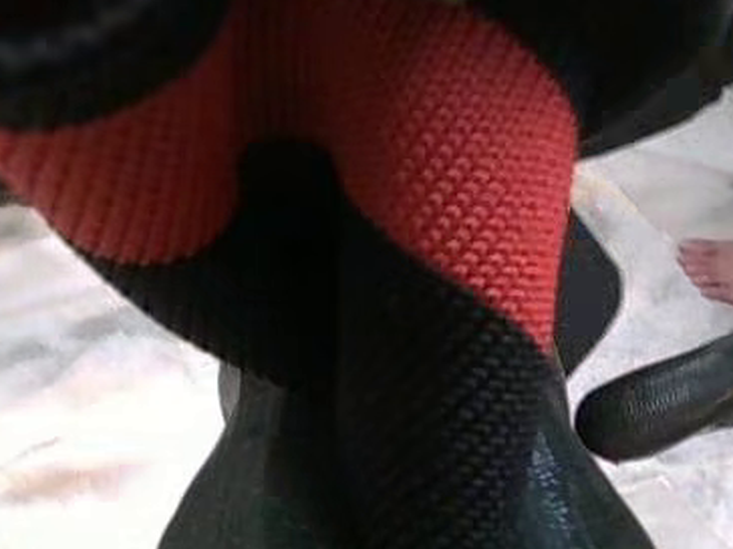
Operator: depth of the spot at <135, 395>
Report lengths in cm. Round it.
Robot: 97 cm
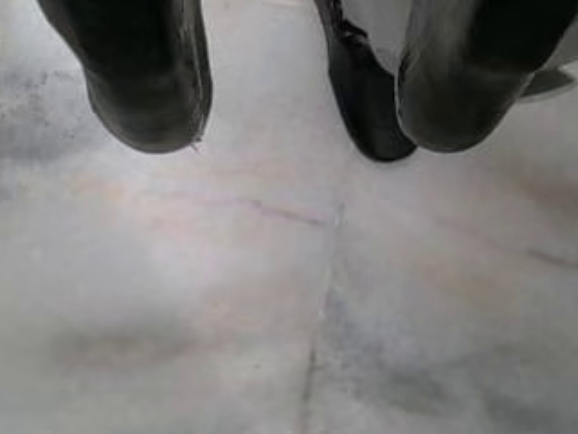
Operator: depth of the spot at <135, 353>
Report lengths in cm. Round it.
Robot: 62 cm
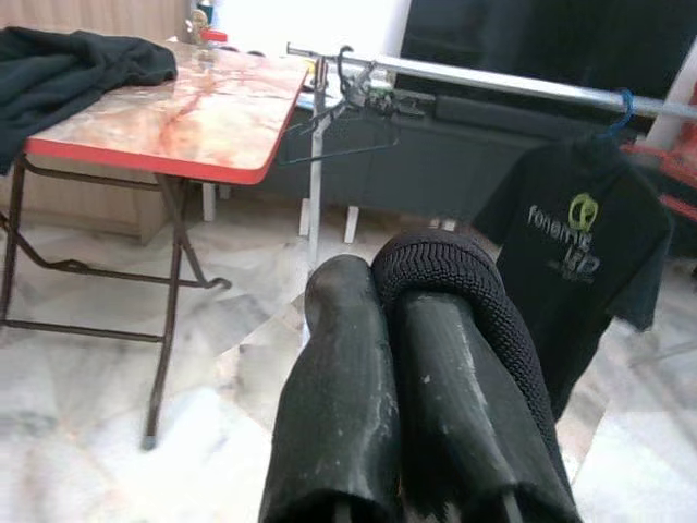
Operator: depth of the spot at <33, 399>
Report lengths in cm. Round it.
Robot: 97 cm
